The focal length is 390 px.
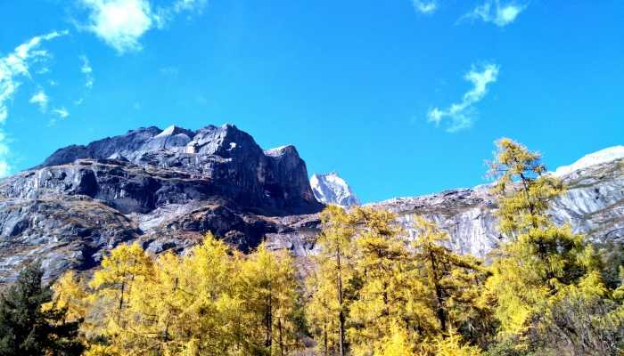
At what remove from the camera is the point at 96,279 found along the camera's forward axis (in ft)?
79.7

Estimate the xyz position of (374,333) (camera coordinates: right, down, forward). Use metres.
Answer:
(3.11, 7.69, 19.42)

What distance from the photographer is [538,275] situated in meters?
18.1

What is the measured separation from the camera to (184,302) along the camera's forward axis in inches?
674

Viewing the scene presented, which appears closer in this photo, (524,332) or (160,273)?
(524,332)

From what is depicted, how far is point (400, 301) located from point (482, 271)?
15.3 metres

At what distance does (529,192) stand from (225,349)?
1628 centimetres

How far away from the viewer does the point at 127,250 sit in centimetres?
2517

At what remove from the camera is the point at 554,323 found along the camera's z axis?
12.1 meters

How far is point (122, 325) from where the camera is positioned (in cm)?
2064

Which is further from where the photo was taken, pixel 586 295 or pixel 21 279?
pixel 21 279

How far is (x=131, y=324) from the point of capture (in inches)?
736

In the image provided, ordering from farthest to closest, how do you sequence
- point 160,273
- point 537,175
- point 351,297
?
point 351,297 > point 160,273 > point 537,175

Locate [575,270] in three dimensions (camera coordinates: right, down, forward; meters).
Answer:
(12.17, 4.26, 18.16)

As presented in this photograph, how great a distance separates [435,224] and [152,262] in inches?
764

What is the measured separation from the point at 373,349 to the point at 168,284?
1043 centimetres

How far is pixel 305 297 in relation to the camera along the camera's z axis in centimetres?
4709

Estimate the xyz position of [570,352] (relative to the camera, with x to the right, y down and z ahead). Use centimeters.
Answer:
(753, 509, 1143)

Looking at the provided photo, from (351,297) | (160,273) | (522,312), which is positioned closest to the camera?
(522,312)

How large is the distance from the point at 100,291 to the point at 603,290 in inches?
1038

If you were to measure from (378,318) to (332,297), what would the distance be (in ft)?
30.0

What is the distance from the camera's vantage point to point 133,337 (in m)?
17.3

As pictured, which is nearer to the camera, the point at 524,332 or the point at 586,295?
the point at 586,295
